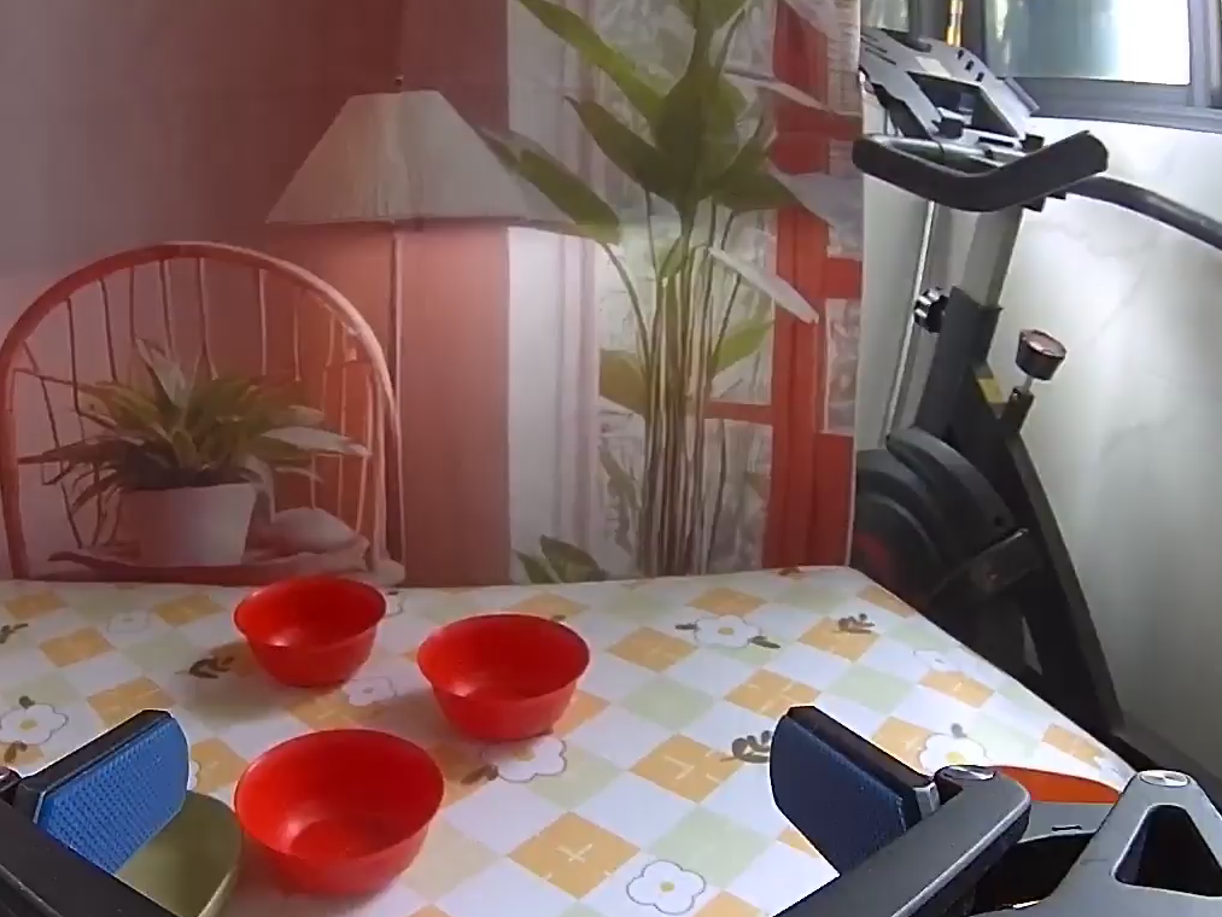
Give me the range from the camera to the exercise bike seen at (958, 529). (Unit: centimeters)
I'd estimate 91.1 centimeters.
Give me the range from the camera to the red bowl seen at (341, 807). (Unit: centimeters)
I'd estimate 52.6 centimeters.
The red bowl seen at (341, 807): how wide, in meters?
It's about 0.114 meters across.
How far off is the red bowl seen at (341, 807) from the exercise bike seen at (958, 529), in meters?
Estimated: 0.748 meters.
